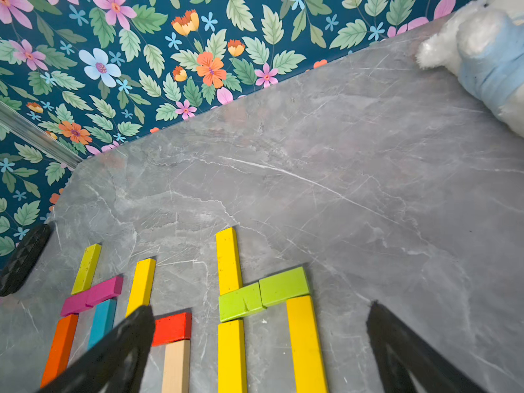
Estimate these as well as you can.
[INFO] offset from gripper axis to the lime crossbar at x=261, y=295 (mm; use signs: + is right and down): (10, 145)
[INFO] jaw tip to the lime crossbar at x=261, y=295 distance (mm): 196
